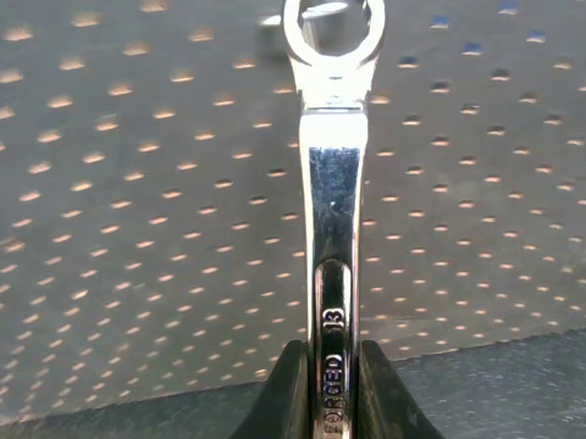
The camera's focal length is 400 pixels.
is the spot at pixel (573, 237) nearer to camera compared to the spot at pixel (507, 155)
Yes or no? No.
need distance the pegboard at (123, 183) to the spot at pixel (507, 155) 18.3 centimetres.
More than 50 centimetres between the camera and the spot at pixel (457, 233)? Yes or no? No.
